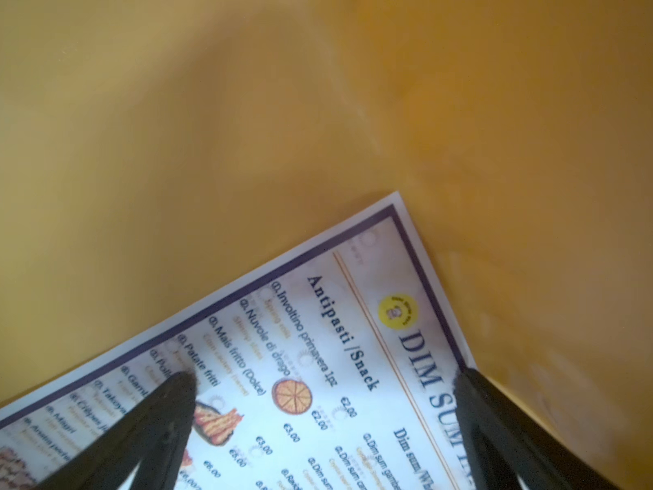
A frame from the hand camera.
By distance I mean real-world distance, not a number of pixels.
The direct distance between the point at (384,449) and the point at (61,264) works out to 13 centimeters.
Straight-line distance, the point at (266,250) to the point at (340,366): 5 centimeters.
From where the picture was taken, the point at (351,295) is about 9 centimeters away.
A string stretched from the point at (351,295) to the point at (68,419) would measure 12 centimeters.
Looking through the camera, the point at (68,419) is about 11 centimeters away.
